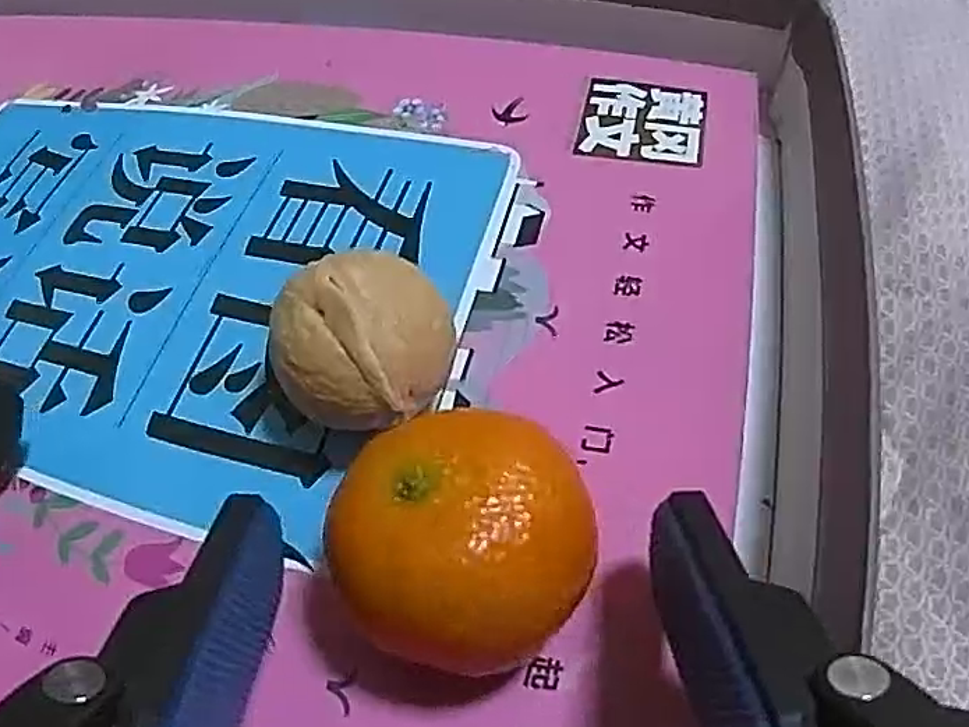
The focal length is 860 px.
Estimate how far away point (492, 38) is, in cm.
23.9
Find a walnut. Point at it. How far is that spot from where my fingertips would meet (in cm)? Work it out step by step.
Where the fingertips would meet: pixel (480, 528), depth ≈ 12.9 cm
Walnut: pixel (363, 342), depth ≈ 13.8 cm
Forward = object depth - fingertip depth = 13.8 - 12.9 = 0.9 cm
Right of the fingertips ≈ -1.9 cm
Down from the fingertips ≈ -2.8 cm
Total distance = √(forward² + right² + down²) = √(0.9² + (-1.9)² + (-2.8)²) = 3.5 cm
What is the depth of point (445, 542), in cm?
10.8
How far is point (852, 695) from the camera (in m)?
0.071
